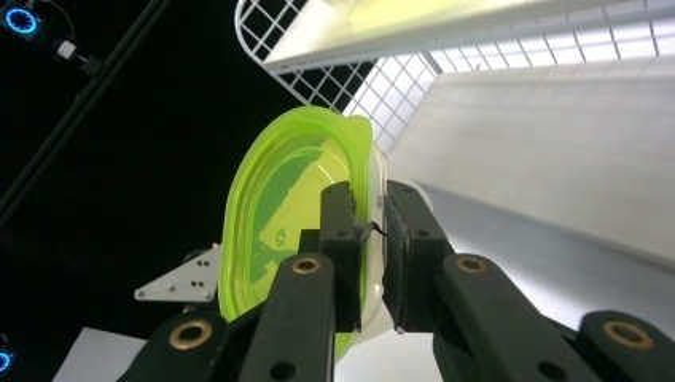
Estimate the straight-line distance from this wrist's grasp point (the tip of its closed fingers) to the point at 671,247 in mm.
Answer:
204

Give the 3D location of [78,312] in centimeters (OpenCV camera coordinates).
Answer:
(-83.0, 39.0, 110.5)

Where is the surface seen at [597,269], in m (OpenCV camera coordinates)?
(0.176, 0.052, 0.230)

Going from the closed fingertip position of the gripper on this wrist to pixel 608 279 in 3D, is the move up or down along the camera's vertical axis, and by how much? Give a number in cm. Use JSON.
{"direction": "down", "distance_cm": 4.9}

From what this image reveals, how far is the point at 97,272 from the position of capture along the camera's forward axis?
3.601 ft

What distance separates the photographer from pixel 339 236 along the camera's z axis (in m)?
0.083

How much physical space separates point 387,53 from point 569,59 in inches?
9.17

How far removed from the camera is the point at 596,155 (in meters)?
0.254

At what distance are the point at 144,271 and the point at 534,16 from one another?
51.53 inches

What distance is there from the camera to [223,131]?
1.157 metres

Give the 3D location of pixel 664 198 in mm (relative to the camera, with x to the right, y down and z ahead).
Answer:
(203, 4, 212)

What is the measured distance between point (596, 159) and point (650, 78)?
0.073 meters

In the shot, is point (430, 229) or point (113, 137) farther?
point (113, 137)

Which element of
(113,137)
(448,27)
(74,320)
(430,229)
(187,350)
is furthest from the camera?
(74,320)

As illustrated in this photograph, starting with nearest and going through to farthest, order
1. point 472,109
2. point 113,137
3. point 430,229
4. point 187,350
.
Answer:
point 187,350 < point 430,229 < point 472,109 < point 113,137

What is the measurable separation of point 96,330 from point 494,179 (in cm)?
138.1

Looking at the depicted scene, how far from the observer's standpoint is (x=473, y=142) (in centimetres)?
34.7

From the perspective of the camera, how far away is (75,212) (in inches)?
40.32

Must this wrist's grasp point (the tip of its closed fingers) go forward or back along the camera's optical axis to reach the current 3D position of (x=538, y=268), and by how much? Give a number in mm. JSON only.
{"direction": "forward", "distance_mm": 144}

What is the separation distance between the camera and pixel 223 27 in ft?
3.532

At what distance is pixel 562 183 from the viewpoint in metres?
0.262

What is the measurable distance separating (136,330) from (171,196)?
0.497 metres

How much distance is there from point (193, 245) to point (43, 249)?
0.414 metres

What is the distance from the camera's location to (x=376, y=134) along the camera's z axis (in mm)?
497

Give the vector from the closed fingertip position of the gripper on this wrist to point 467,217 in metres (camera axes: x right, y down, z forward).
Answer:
(0.114, 0.016, 0.211)

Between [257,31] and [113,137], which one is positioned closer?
[113,137]
